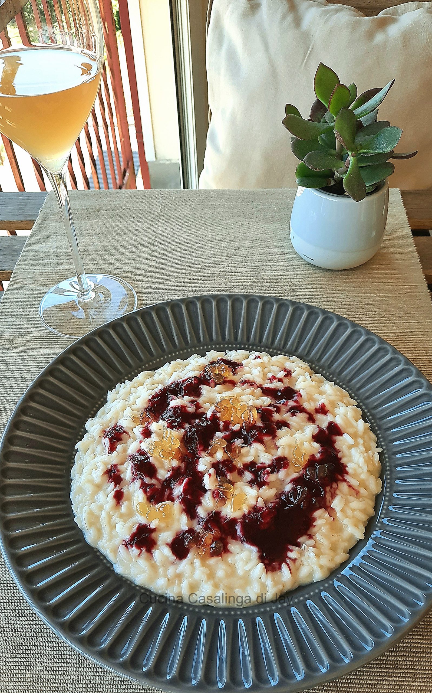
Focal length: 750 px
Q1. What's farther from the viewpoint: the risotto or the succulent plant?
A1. succulent plant

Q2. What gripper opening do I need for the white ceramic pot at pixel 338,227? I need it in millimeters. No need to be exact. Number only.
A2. 78

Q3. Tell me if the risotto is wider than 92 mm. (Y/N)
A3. Y.

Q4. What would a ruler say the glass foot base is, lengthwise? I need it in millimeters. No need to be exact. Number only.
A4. 80

